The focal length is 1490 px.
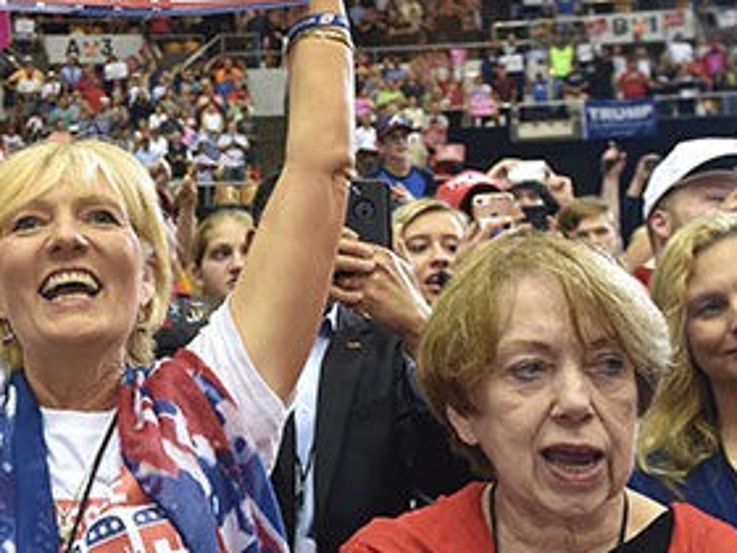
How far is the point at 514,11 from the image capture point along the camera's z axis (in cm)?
2432

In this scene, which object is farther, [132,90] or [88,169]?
[132,90]

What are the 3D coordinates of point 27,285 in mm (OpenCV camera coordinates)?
(-474, 13, 2048)

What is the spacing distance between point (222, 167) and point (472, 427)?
14648mm

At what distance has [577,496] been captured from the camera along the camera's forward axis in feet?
5.94

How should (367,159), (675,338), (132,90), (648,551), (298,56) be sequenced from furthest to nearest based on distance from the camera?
1. (132,90)
2. (367,159)
3. (675,338)
4. (298,56)
5. (648,551)

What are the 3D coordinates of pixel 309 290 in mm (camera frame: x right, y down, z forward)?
(-84, 20, 2104)

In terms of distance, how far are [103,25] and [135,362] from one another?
2142 centimetres

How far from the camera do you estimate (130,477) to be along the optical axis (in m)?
1.96

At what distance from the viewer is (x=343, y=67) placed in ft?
7.38

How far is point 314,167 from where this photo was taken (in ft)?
7.01

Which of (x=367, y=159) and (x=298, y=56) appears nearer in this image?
(x=298, y=56)

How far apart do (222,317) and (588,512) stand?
59 centimetres

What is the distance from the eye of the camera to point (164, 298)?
2327mm

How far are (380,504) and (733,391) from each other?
0.67 meters

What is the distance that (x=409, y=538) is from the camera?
184cm

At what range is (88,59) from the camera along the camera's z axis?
20.9 metres

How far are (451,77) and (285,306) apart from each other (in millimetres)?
18086

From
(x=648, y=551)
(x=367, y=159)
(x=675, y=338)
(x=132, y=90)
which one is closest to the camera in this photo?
(x=648, y=551)

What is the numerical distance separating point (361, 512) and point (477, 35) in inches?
828

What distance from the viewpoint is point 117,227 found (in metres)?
2.10

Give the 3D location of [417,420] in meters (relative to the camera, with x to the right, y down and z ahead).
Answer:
(0.09, 0.27, 2.84)
